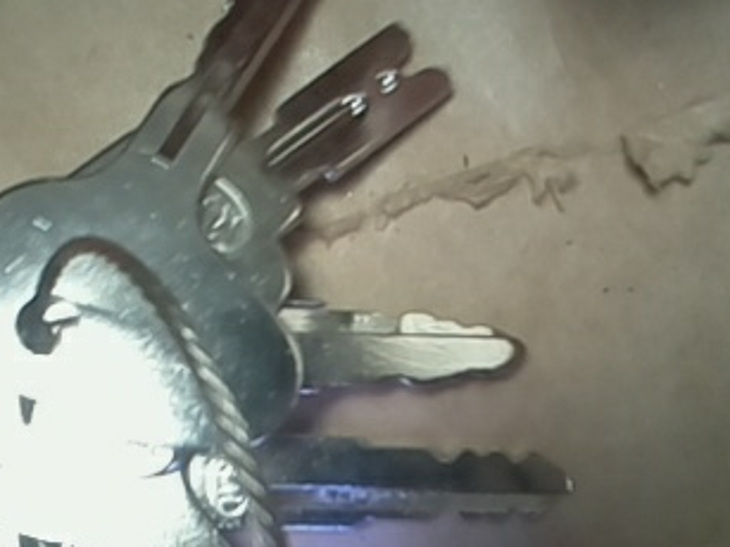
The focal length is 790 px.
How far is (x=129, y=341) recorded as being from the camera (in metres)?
0.070

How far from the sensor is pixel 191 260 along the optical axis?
0.073 m

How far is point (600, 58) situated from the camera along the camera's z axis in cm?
8.4

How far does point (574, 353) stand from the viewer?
0.079 metres

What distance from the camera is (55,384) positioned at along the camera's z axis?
2.73 inches

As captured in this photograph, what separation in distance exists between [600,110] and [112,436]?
2.28 inches

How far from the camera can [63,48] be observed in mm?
82

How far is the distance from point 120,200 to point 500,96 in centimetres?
3.9

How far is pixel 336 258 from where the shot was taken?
7.9 centimetres

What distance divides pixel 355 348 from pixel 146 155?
0.027 metres

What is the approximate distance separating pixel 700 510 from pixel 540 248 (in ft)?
0.099

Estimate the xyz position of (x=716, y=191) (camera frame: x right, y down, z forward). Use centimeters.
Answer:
(3.5, -0.8, 8.2)

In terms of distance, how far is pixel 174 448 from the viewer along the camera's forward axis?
0.069m

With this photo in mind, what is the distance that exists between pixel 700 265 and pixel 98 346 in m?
0.059

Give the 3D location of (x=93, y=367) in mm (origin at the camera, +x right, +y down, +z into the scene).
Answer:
(-25, 8, 70)

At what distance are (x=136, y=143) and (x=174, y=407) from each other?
2.5cm

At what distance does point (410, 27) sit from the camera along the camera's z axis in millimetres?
84

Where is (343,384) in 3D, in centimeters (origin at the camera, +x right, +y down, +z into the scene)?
(-0.2, 1.0, 7.5)
